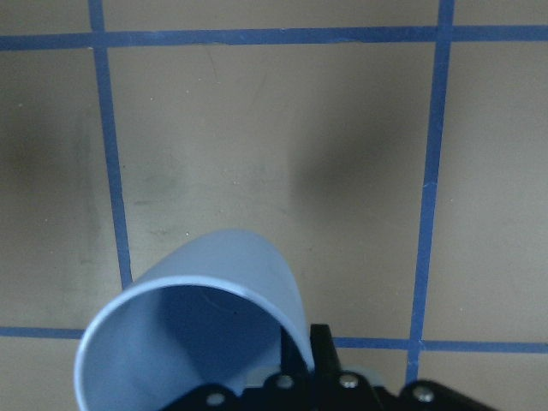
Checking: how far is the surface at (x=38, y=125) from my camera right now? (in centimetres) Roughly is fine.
Somewhere near 30 centimetres.
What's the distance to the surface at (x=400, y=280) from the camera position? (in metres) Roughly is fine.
Looks like 0.31 metres.
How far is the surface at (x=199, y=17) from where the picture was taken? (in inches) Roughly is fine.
Estimated at 11 inches.
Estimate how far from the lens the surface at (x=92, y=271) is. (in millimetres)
Approximately 328 millimetres.
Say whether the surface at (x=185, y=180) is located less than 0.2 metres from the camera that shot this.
no
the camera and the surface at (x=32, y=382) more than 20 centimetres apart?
yes
